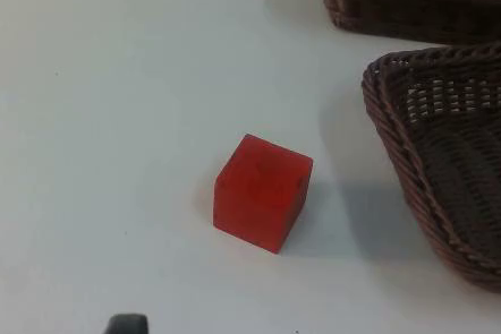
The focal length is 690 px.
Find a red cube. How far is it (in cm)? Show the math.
Position in the image: (263, 193)
Edge pixels: (240, 238), (279, 146)
Size in the image = sqrt((279 - 240)**2 + (238 - 146)**2) = 100 px
Real size ~ 6.6 cm
Distance from the camera = focal length * real size / size in the image = 690 * 6.6 / 100 = 45.5 cm
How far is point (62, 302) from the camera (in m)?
0.44
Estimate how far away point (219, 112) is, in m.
0.55
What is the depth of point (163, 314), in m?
0.43
